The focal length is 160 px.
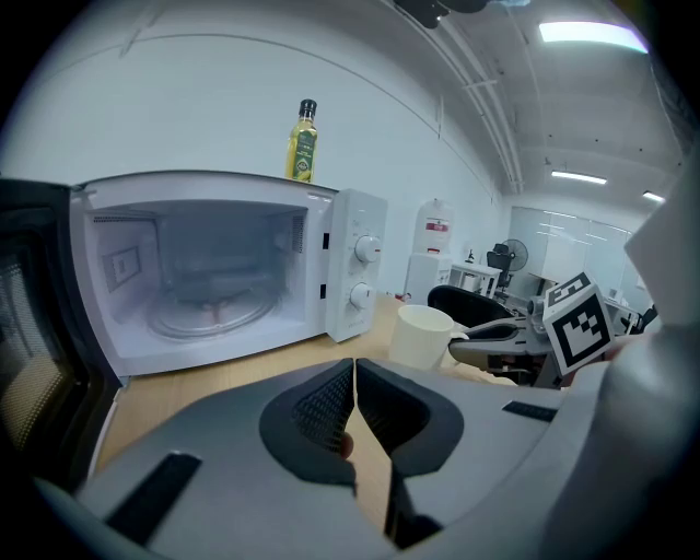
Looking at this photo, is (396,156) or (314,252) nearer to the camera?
(314,252)

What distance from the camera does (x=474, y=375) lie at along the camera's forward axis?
21.2 centimetres

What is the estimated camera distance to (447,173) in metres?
1.525

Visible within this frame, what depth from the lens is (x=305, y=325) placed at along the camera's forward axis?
25.2 cm

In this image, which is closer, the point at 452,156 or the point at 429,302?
the point at 429,302

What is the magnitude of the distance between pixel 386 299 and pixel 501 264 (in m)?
3.523

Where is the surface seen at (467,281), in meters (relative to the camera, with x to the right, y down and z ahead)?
(2.029, 0.054, 2.538)

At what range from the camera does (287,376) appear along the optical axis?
0.078 metres

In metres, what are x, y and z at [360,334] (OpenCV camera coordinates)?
(0.018, 0.109, 0.314)

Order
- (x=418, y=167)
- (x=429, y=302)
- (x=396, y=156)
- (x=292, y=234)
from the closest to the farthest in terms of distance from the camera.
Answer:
(x=292, y=234)
(x=429, y=302)
(x=396, y=156)
(x=418, y=167)

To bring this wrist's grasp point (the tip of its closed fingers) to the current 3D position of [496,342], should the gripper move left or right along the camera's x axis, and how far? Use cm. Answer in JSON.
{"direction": "right", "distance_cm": 16.1}

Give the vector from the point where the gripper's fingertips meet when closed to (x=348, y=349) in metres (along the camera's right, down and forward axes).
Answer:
(-0.013, 0.067, 0.158)

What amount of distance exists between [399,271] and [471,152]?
2357 millimetres

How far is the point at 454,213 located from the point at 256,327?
163.6cm

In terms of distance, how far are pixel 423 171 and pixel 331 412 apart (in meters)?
1.750

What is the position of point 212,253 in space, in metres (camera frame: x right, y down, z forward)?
(-0.348, -0.064, 0.343)

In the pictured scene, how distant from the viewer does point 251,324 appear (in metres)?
0.225

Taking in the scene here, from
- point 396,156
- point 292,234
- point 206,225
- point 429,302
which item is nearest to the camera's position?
point 292,234

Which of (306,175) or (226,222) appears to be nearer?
(306,175)

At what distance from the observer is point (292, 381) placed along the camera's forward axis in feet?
0.245

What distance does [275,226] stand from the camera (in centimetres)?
33.3

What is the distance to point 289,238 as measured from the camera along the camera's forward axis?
0.892 ft

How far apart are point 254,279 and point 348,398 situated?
0.412 metres

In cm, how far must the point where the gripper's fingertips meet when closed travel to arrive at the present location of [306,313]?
15.9

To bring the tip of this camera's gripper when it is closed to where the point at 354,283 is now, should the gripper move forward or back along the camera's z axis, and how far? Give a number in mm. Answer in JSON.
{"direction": "forward", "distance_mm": 141}

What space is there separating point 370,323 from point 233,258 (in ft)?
1.237

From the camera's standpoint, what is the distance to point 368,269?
260 mm
